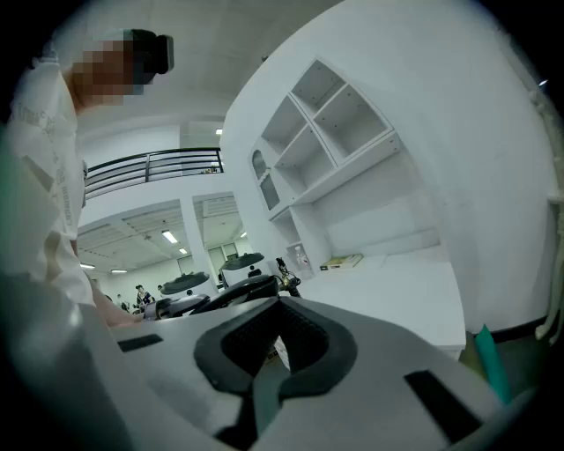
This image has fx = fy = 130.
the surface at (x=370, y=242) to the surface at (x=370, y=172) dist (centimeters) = 39
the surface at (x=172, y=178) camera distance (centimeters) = 165
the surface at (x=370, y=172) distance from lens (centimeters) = 60
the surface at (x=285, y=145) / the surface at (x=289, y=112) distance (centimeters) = 28
